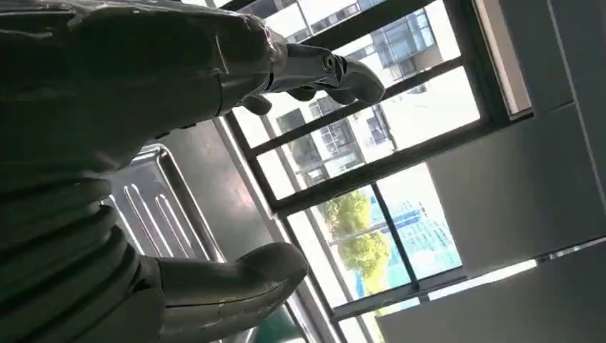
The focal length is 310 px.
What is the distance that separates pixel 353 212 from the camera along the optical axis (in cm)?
287.2

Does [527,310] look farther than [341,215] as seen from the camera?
No

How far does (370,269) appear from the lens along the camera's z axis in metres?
2.93

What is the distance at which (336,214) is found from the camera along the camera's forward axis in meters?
2.91

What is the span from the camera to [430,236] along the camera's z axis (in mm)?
2744

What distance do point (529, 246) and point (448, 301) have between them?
0.84 m

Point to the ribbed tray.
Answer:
[168,208]

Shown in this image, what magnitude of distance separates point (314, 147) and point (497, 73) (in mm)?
1562

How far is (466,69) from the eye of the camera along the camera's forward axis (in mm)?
2357

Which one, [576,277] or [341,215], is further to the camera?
[341,215]

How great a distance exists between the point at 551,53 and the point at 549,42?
0.244 ft

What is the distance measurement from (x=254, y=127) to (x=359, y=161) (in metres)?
1.01

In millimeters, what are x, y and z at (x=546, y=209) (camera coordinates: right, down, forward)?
(1830, 281, 2325)

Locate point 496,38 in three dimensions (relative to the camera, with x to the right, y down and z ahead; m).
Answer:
(1.423, -1.016, 2.289)

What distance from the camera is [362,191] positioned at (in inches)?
110.89

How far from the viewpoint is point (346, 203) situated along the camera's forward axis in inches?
112.99

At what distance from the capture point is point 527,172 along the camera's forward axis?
231.1 centimetres

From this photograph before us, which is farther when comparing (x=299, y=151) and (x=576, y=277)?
(x=299, y=151)
